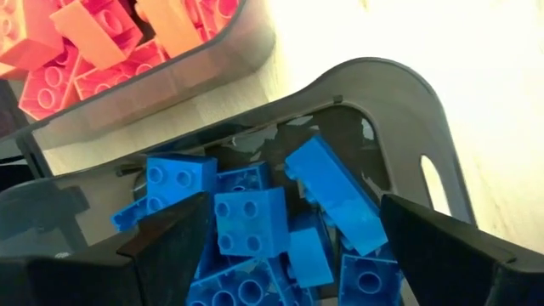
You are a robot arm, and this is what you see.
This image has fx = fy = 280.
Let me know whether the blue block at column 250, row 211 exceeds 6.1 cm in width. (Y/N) N
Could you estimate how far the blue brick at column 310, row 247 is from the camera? around 14.6 cm
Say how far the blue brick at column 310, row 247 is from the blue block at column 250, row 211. around 4.0 cm
